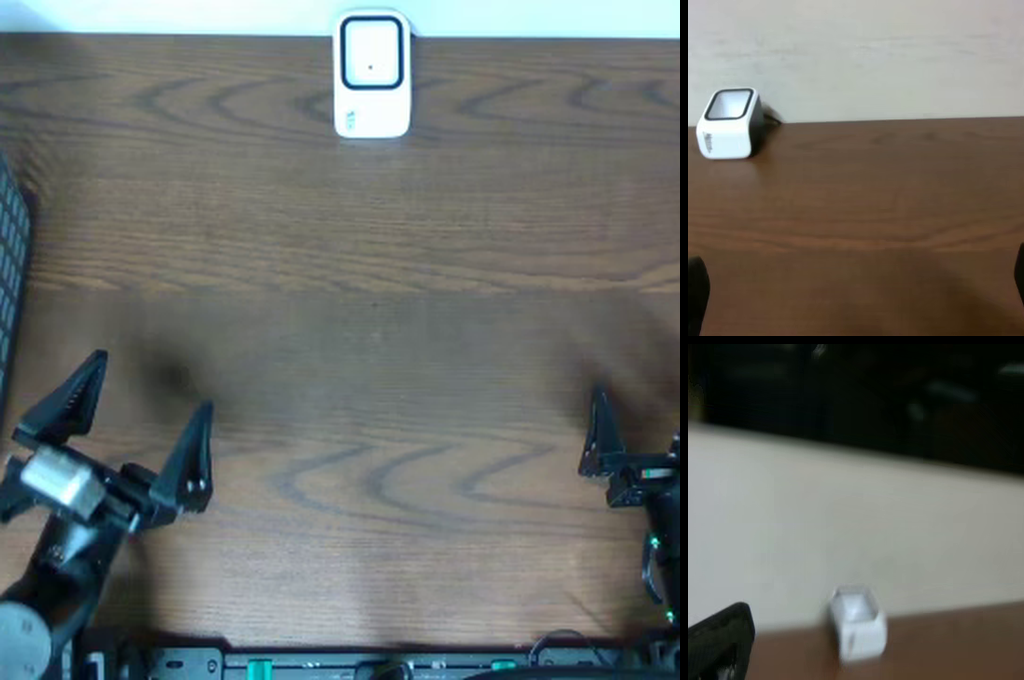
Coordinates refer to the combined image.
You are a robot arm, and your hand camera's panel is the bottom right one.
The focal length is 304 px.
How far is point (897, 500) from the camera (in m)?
0.70
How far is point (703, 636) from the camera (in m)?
0.08
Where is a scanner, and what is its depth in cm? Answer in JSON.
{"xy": [857, 623], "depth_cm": 53.8}
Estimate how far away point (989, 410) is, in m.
0.99
